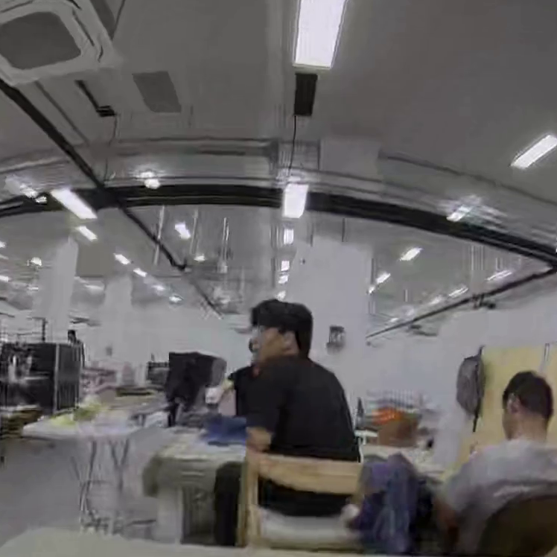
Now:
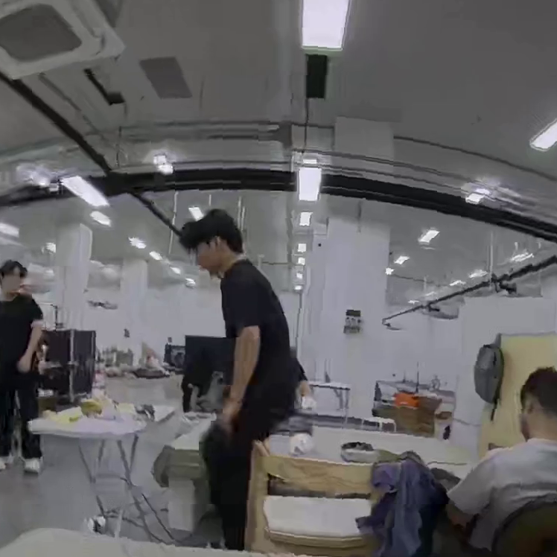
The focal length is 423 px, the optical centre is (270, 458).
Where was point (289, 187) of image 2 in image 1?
[274, 204]
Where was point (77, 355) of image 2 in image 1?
[62, 369]
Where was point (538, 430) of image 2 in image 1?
[521, 431]
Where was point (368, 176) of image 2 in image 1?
[353, 194]
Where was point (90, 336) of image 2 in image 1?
[75, 350]
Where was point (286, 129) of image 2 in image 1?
[273, 146]
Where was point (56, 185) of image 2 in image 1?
[45, 196]
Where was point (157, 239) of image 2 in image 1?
[142, 255]
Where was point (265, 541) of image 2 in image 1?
[258, 543]
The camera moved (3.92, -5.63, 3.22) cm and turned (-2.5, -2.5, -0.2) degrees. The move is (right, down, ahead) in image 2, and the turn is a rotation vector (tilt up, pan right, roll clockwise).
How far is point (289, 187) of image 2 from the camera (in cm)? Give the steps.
In image 1: (274, 204)
Lens distortion: too large to triangulate
Depth: about 528.7 cm
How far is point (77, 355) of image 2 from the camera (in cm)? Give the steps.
In image 1: (62, 369)
Lens distortion: too large to triangulate
Depth: about 616.0 cm
